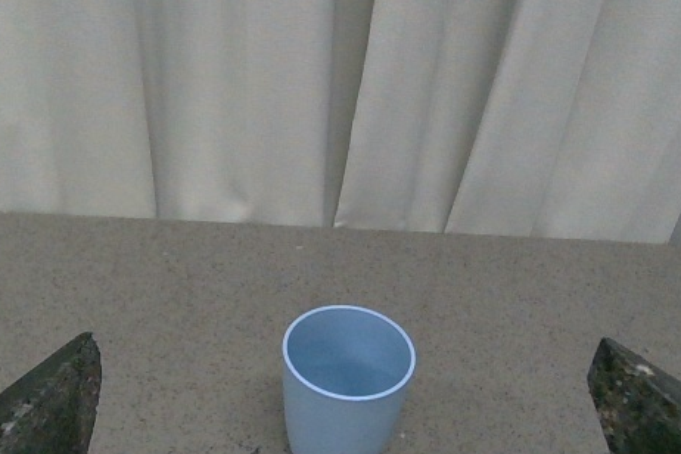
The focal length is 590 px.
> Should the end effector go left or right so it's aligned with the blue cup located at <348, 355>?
right
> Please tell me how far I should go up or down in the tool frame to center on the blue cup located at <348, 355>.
down: 7.6 inches
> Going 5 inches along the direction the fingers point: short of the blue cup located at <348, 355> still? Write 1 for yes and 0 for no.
1
